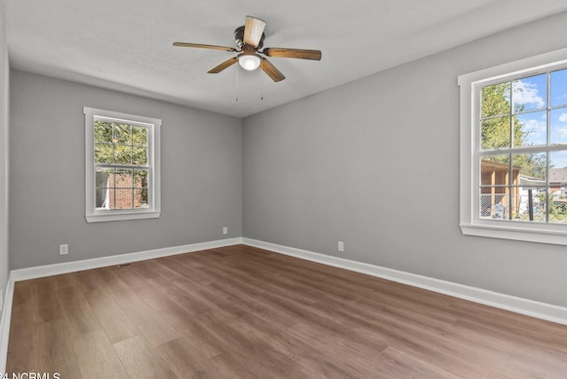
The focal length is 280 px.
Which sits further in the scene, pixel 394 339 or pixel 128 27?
pixel 128 27

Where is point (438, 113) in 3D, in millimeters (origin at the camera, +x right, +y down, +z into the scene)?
(1715, -836, 3068)

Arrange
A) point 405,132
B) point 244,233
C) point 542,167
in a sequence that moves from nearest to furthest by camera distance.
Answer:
1. point 542,167
2. point 405,132
3. point 244,233

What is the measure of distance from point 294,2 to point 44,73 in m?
3.46

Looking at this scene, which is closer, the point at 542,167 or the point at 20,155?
the point at 542,167

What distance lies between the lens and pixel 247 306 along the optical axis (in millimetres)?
2729

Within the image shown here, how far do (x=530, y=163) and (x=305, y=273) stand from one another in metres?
2.69

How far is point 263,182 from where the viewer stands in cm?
536

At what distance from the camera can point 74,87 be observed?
390 cm

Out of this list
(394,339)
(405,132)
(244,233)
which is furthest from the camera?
(244,233)

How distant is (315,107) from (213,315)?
3266mm

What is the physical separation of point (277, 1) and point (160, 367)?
2795 millimetres

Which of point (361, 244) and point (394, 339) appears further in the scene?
point (361, 244)

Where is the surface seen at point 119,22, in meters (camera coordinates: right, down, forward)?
(-1.49, -1.52, 2.54)

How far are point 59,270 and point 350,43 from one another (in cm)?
460

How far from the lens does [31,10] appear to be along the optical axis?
2.36 metres

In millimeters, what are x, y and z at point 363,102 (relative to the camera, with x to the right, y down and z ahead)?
(1083, -1181, 3759)

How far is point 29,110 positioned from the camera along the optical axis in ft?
11.8

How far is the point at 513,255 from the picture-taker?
261 cm

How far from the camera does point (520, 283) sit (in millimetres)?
2561

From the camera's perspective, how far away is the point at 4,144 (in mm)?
2476

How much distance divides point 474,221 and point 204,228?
423 centimetres

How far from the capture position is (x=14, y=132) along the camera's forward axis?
3.46 meters
